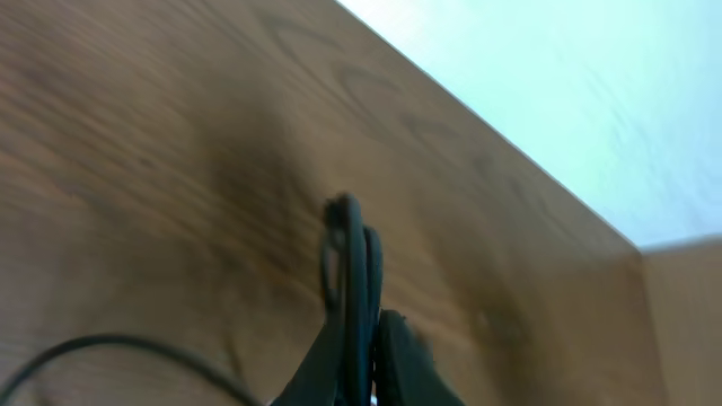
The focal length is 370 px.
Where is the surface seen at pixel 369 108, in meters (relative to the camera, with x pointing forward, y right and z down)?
(0.426, 0.006, -0.110)

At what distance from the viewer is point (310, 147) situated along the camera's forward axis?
0.358 metres

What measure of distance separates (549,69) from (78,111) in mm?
519

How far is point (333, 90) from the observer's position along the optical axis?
0.400 m

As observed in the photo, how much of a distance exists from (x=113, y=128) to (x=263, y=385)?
0.214 m

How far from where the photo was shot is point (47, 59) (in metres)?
0.246

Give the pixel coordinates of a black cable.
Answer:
(352, 244)

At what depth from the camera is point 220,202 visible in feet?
0.945

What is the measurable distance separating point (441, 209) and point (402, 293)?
12.8 cm

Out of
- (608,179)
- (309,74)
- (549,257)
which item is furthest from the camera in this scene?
(608,179)

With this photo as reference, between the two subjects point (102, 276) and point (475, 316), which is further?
point (475, 316)

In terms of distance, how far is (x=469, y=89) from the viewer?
0.537 meters

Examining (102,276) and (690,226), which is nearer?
(102,276)

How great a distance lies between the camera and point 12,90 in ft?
0.755

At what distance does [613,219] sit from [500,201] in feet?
1.281

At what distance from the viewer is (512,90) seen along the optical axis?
52.7 cm

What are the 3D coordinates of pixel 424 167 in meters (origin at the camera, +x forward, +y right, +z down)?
(0.453, 0.074, -0.045)

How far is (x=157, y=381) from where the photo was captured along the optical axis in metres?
0.229
